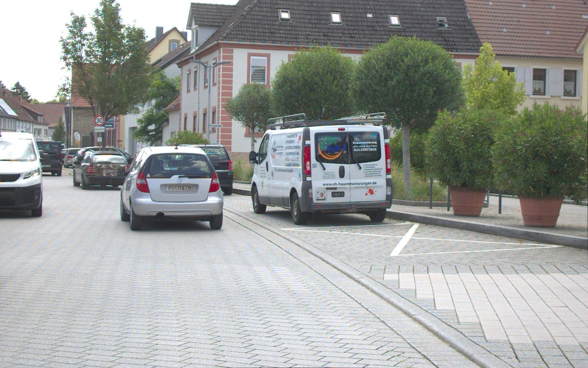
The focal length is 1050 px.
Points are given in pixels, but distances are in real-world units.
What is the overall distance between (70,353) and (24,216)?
16.9 metres

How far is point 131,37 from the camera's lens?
56867 millimetres

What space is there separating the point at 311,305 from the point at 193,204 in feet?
28.8

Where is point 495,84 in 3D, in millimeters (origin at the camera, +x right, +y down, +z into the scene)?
(8837, -4129, 45698)

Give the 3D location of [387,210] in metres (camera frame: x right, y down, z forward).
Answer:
(1.85, 0.58, 20.38)

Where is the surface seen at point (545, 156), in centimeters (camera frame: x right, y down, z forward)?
(431, -40, 1783)

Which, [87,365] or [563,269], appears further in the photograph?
[563,269]

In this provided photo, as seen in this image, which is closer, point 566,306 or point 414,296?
point 566,306

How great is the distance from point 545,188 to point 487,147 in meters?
3.08

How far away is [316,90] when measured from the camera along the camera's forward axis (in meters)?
33.3

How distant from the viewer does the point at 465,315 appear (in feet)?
32.7

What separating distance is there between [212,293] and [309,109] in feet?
72.6

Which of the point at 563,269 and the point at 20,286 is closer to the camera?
the point at 20,286

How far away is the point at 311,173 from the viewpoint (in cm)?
2017

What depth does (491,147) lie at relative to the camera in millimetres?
20732

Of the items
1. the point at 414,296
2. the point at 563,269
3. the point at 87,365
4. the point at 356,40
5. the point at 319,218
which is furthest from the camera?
the point at 356,40

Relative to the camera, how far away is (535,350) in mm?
8177

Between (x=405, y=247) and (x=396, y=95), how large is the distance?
10453 mm

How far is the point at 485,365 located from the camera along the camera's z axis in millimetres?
7667

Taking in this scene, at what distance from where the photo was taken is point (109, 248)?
17.0 metres

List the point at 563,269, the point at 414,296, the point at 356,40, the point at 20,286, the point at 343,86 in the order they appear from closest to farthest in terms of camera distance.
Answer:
the point at 414,296 → the point at 20,286 → the point at 563,269 → the point at 343,86 → the point at 356,40

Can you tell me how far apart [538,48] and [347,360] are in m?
54.2

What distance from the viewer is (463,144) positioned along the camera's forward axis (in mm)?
20859
